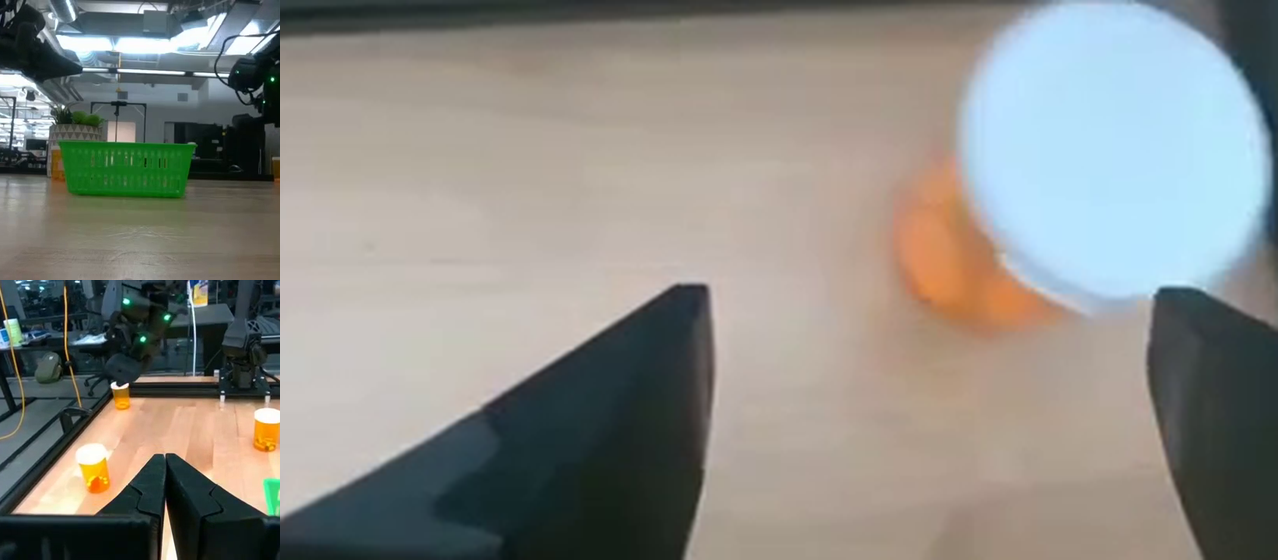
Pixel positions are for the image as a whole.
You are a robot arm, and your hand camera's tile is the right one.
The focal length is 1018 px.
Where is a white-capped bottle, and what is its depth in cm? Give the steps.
Position in the image: (1100, 179)
Edge pixels: (960, 112), (1242, 259)
Size in pixels = √((1242 - 960)² + (259 - 112)²) = 318 px
Physical size ≈ 4.6 cm
Distance = focal length · physical size / size in pixels = 1018 · 4.6 / 318 = 14.7 cm
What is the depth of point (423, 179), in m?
0.194
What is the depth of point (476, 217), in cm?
19.3
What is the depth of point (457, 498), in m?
0.063
